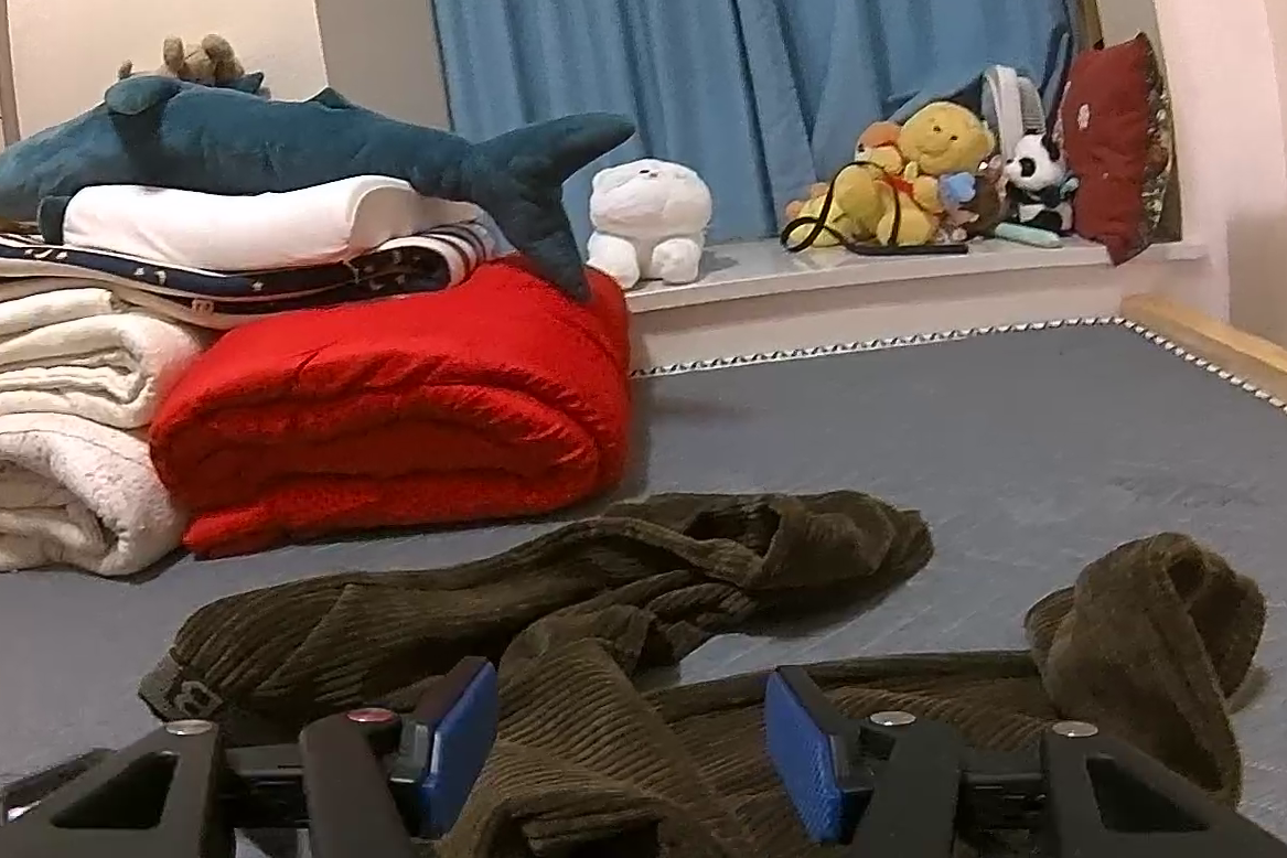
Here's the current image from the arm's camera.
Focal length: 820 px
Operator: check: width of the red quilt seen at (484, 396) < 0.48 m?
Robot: yep
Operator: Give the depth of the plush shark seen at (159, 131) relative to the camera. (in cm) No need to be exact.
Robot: about 102 cm
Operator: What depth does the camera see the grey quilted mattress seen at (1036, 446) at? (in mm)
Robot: about 861 mm
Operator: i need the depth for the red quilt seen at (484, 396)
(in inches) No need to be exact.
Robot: about 34 in
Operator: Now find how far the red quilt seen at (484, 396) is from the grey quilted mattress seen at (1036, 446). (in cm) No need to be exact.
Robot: about 62 cm
